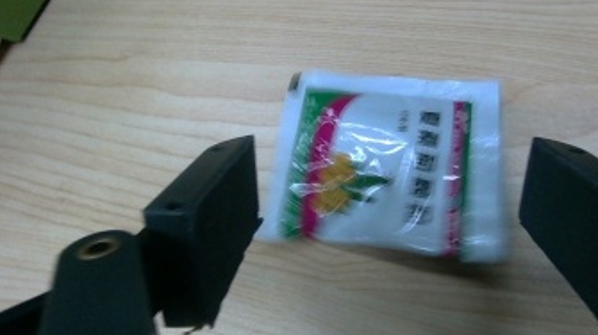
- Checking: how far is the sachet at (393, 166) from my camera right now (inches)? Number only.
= 5.2
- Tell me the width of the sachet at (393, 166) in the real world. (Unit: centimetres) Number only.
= 8.2
